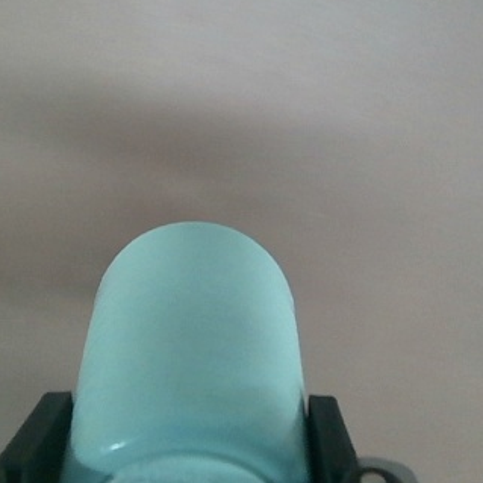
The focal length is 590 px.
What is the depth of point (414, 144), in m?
0.376
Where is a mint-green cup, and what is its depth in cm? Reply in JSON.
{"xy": [186, 471], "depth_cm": 12.0}
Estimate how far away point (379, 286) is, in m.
0.400
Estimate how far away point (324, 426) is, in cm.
13.5
